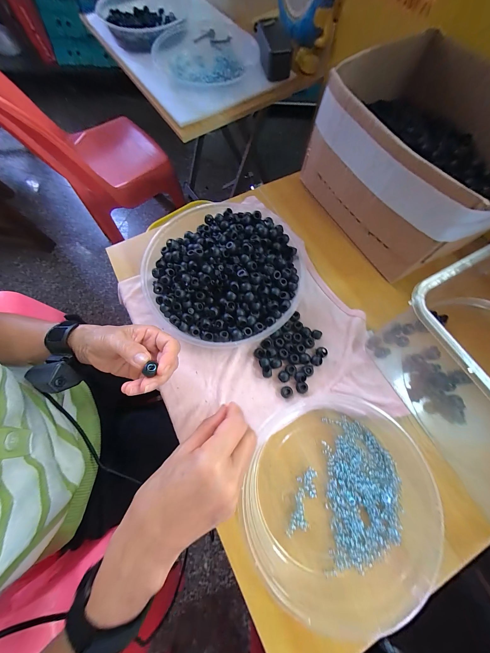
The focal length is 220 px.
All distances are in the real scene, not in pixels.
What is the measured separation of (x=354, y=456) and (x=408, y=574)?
10.7 centimetres

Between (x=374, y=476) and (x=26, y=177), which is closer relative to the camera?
(x=374, y=476)

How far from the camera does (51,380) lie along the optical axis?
0.801 feet

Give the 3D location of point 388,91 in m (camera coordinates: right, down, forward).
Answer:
(0.235, -0.386, 0.358)

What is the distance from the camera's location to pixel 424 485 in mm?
252

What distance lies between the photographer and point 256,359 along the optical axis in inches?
12.10

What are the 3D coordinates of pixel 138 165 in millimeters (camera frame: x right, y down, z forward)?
(-388, -584, 794)

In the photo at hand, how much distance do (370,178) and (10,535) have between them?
544mm

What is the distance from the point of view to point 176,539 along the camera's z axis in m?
0.164

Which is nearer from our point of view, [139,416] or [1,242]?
[139,416]

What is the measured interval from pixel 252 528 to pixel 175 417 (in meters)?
0.145

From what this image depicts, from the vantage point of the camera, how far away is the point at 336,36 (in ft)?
1.845

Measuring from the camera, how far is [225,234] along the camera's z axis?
1.063 feet

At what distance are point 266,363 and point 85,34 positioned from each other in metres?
1.692

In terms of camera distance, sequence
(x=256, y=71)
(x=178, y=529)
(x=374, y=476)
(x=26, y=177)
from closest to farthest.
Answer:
1. (x=178, y=529)
2. (x=374, y=476)
3. (x=256, y=71)
4. (x=26, y=177)

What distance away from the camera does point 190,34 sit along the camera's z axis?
0.518 metres

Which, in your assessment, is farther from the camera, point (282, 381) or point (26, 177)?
point (26, 177)

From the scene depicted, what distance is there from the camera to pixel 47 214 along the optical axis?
1012 millimetres

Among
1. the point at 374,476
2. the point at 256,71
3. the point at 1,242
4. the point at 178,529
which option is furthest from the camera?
the point at 1,242

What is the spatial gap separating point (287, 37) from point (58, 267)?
1082 millimetres

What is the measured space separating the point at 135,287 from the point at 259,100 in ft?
1.687

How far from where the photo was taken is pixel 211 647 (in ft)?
1.956

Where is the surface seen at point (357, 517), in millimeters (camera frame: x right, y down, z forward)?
(126, 215, 246)
